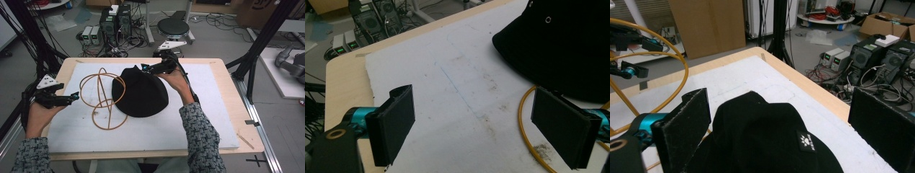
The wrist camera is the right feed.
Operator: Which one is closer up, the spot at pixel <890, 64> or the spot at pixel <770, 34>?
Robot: The spot at pixel <890, 64> is the nearer one.
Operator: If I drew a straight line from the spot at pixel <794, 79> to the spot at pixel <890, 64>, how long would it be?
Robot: Around 1.27 meters.
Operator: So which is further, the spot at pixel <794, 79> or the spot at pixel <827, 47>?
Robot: The spot at pixel <827, 47>, by depth.
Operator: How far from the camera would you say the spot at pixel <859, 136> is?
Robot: It's about 0.32 meters away.
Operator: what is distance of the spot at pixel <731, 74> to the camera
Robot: Estimated at 0.50 meters.
